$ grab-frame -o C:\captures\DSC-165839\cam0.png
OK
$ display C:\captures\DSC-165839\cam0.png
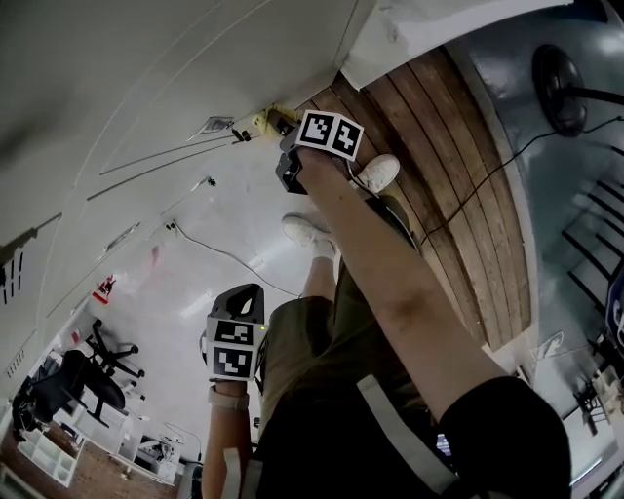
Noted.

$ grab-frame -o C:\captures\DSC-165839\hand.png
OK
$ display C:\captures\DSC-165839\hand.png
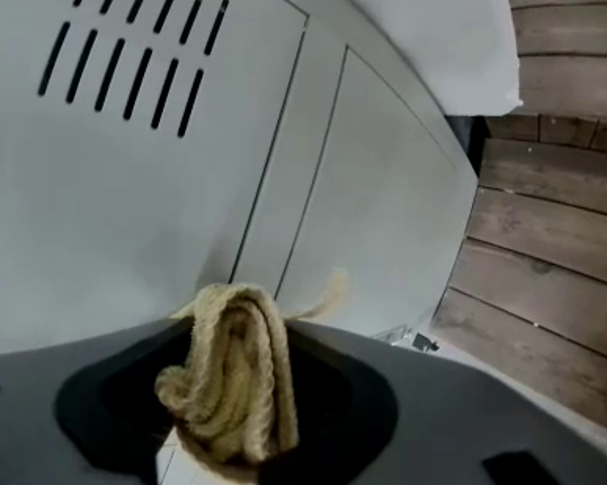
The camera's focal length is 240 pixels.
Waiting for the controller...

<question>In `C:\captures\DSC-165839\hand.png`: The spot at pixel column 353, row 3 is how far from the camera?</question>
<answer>11.0 centimetres</answer>
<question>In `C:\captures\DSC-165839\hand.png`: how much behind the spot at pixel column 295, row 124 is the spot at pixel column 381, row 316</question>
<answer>14.1 centimetres</answer>
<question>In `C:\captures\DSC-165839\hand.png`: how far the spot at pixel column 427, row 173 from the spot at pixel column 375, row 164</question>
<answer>9.4 centimetres</answer>
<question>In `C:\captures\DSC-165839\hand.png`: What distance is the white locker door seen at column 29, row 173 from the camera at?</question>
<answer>4.3 centimetres</answer>
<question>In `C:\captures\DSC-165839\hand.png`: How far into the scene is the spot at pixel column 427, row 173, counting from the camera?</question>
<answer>22.3 centimetres</answer>
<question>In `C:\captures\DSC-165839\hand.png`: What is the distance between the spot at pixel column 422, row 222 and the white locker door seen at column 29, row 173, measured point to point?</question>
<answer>29.4 centimetres</answer>
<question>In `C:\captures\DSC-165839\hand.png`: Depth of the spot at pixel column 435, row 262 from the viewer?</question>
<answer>31.5 centimetres</answer>
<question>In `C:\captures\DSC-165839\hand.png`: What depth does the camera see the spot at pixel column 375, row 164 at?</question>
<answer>16.2 centimetres</answer>
